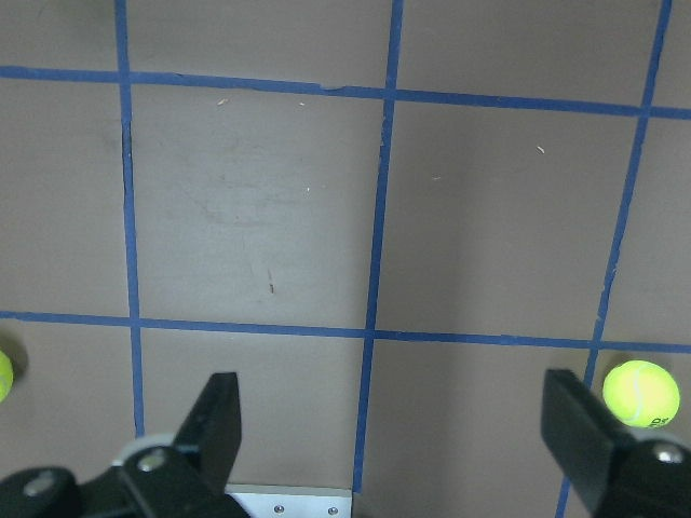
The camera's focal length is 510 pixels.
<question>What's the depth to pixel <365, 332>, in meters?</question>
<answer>Looks like 0.524 m.</answer>
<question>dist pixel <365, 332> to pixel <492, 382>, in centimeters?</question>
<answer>That's roughly 15.0 cm.</answer>
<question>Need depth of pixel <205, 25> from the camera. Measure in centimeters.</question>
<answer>It's 44.3 cm away.</answer>
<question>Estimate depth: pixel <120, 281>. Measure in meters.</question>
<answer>0.503 m, roughly.</answer>
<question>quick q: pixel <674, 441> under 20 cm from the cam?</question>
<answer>yes</answer>
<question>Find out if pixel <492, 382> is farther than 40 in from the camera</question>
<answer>no</answer>
